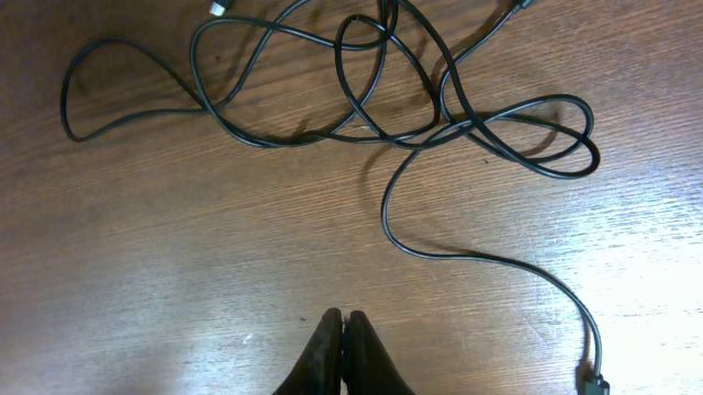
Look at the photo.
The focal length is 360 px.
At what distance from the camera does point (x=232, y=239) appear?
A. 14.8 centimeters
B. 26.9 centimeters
B. 26.9 centimeters

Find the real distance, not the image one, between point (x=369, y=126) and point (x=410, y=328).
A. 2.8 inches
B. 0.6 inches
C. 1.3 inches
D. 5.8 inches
D. 5.8 inches

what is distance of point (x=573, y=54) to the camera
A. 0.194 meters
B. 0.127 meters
A. 0.194 meters

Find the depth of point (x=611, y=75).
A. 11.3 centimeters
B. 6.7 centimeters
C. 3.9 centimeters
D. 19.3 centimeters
D. 19.3 centimeters

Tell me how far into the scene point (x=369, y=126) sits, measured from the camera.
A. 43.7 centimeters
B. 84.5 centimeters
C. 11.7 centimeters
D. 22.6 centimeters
D. 22.6 centimeters

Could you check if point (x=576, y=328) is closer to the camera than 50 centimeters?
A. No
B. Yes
B. Yes

